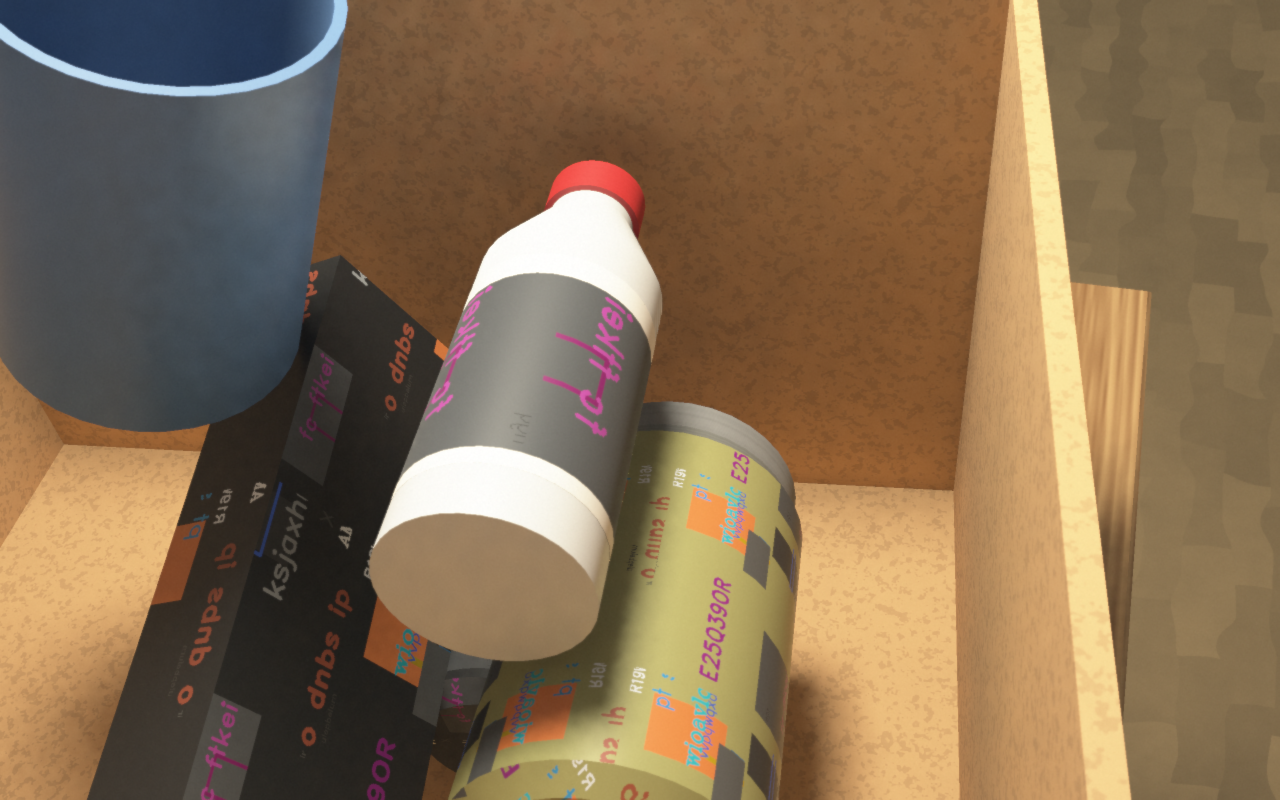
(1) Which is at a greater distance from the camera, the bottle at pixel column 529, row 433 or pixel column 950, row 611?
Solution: pixel column 950, row 611
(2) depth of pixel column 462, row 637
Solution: 0.315 meters
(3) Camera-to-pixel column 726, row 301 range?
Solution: 0.470 meters
